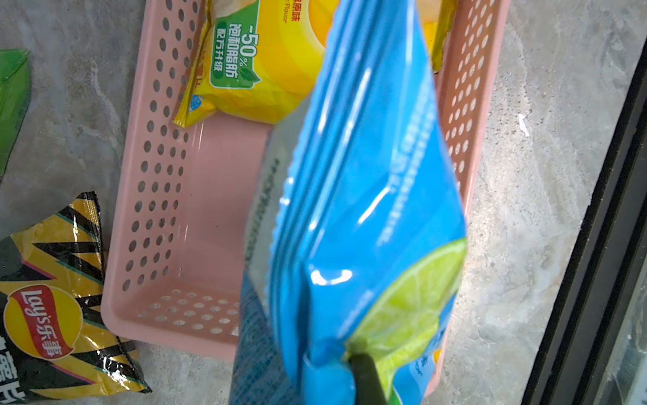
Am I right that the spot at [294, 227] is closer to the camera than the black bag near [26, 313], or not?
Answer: Yes
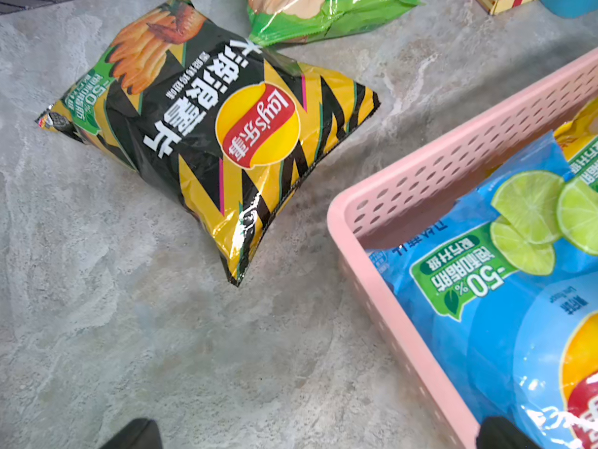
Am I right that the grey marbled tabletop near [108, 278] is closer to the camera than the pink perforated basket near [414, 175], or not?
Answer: No
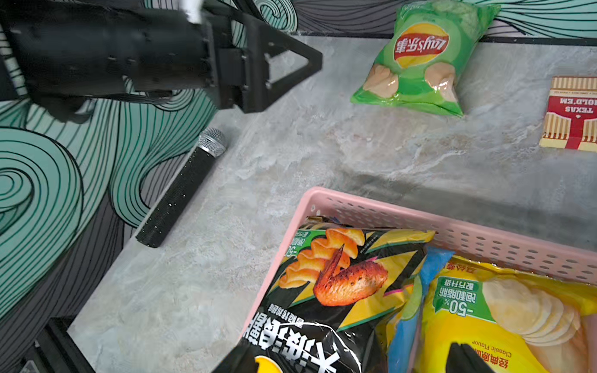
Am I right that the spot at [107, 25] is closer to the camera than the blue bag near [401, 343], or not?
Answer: Yes
